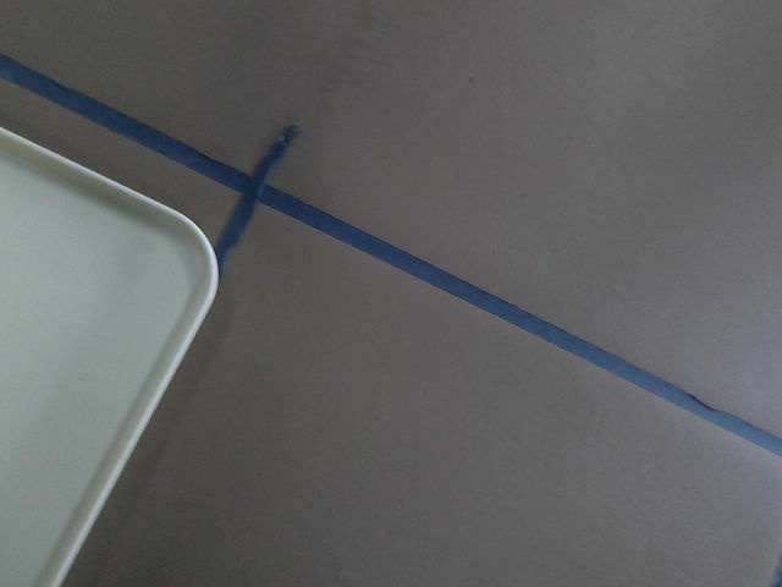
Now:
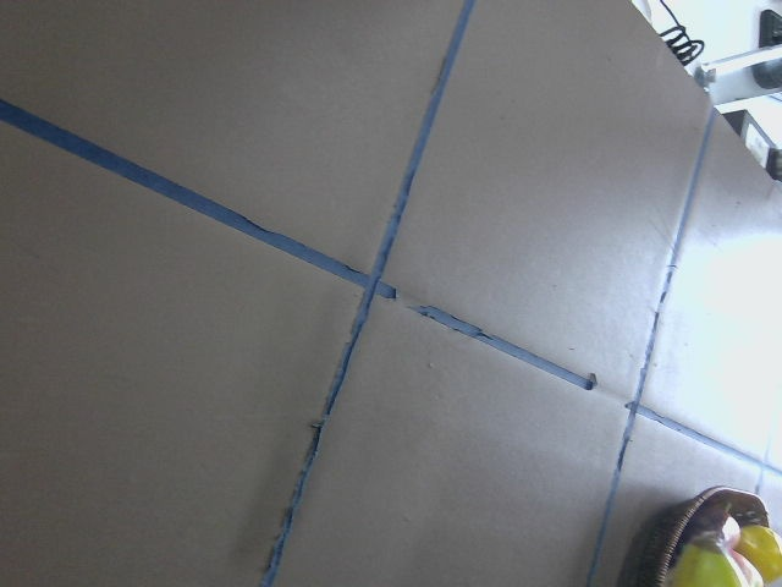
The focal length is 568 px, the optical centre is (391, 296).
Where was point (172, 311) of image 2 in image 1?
[632, 499]
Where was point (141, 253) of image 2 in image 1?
[607, 441]
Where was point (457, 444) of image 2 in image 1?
out of view
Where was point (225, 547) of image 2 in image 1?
out of view
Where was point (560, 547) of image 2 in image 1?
out of view
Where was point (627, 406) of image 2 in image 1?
out of view
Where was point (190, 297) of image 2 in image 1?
[647, 485]
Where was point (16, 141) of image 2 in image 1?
[516, 340]
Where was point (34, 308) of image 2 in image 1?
[522, 496]
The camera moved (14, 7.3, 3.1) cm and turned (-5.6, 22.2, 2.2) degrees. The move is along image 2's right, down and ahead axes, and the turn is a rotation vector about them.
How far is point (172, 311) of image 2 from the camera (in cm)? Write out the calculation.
Match in image 1: (632, 499)
Lens distortion: small
Corrected for the turn = (632, 499) rotated by (5.6, -22.2, -2.2) degrees = (401, 420)
Shift in x = 401 - 172 = 229 px
Pixels from centre = 401 - 391 = 10 px
Depth = (focal length · move right - pixels from centre · move ahead) / shift = (568 · 14 - 10 · 3.1) / 229 = (7952 - 31) / 229 = 7921 / 229 = 34.6 cm
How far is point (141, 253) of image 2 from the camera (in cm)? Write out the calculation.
Match in image 1: (607, 441)
Lens distortion: small
Corrected for the turn = (607, 441) rotated by (5.6, -22.2, -2.2) degrees = (379, 371)
Shift in x = 379 - 141 = 238 px
Pixels from centre = 379 - 391 = -12 px
Depth = (focal length · move right - pixels from centre · move ahead) / shift = (568 · 14 - (-12) · 3.1) / 238 = (7952 - (-37.2)) / 238 = 7989.2 / 238 = 33.6 cm
